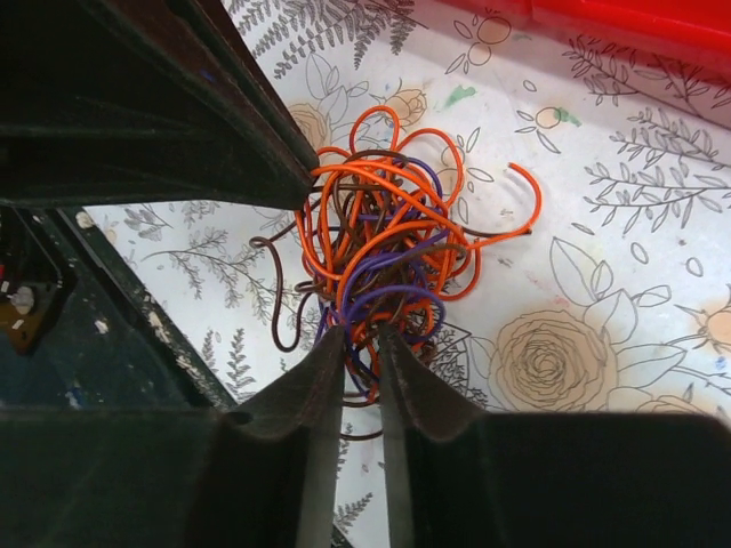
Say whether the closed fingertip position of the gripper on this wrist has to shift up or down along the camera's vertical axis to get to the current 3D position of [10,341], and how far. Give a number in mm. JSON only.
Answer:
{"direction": "down", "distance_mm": 24}

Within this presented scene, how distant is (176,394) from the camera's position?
241mm

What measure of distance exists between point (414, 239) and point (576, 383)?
74 millimetres

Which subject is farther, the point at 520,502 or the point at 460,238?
the point at 460,238

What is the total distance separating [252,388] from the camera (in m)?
0.21

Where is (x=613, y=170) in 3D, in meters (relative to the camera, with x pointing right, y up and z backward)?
(0.084, 0.037, -0.150)

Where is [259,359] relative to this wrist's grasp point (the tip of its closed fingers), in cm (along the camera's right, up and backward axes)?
(-4.8, -1.8, -6.1)

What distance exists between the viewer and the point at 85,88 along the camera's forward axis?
9.4cm

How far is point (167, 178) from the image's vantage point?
0.390 ft

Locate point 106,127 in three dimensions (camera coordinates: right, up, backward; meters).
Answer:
(-0.056, 0.033, -0.096)

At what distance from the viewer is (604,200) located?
151mm

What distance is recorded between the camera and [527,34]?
6.56 inches

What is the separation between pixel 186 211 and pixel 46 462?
0.23m

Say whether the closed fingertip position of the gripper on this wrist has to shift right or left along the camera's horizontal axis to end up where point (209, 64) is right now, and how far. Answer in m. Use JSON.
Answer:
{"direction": "left", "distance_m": 0.032}

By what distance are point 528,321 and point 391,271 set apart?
0.06m

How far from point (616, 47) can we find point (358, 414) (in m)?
0.17

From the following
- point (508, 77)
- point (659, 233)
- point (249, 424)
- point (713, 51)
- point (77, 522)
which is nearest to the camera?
point (77, 522)

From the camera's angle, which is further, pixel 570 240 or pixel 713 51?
pixel 570 240

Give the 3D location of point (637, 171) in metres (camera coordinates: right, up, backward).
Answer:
(0.090, 0.035, -0.147)

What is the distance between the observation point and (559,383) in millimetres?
152

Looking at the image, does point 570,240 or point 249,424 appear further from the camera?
point 570,240

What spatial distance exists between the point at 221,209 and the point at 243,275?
0.126 ft

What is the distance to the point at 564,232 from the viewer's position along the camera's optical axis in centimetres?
15.5

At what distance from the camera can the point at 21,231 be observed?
306 mm

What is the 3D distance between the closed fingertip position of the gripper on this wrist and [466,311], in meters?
0.04

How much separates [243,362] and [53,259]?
0.17 metres

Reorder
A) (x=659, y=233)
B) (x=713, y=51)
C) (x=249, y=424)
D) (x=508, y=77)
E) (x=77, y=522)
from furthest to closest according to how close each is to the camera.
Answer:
(x=508, y=77)
(x=659, y=233)
(x=713, y=51)
(x=249, y=424)
(x=77, y=522)
